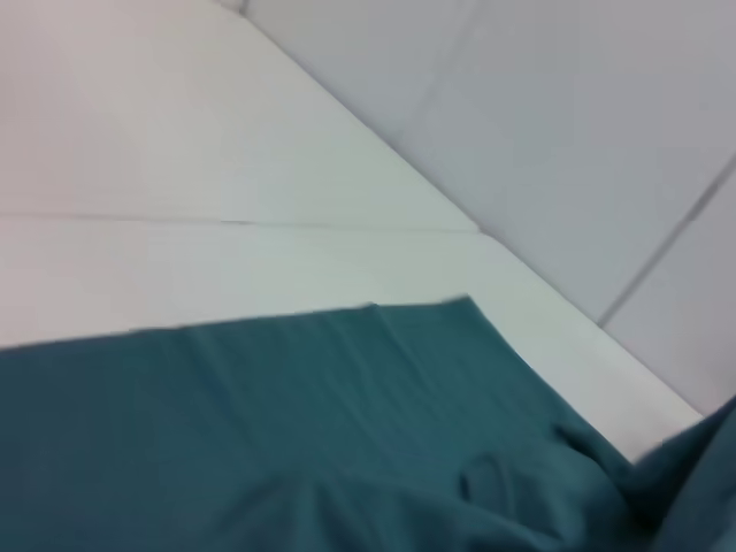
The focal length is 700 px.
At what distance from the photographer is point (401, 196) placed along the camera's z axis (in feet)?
2.91

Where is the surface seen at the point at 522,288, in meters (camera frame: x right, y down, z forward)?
(0.195, 0.009, 0.845)

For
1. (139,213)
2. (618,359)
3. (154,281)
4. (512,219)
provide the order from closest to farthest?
1. (154,281)
2. (139,213)
3. (618,359)
4. (512,219)

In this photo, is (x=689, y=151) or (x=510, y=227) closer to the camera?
(x=689, y=151)

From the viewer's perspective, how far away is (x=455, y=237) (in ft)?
2.83

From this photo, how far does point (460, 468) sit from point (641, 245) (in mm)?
513

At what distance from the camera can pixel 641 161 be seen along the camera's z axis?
0.85 metres

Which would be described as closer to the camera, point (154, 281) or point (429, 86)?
point (154, 281)

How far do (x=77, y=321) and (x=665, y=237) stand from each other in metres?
0.70

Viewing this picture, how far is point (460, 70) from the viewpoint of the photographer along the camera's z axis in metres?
0.99

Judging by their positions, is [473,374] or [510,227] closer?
[473,374]

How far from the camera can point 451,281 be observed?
73.4cm

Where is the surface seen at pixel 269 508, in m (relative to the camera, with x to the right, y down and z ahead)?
(-0.044, 0.110, 0.338)

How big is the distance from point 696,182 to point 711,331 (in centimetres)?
17.4

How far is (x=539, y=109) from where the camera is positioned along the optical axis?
3.032ft

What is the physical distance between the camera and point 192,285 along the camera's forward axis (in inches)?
18.28

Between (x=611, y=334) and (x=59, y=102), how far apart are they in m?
0.67

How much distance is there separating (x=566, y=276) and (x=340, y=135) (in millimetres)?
353

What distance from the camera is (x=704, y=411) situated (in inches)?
32.35

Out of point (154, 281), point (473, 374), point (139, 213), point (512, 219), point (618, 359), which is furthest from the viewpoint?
point (512, 219)

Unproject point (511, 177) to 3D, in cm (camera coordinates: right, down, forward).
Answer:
(20.3, -13.9, 94.8)

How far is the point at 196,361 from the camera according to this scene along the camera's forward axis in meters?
0.40

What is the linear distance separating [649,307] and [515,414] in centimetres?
38.4
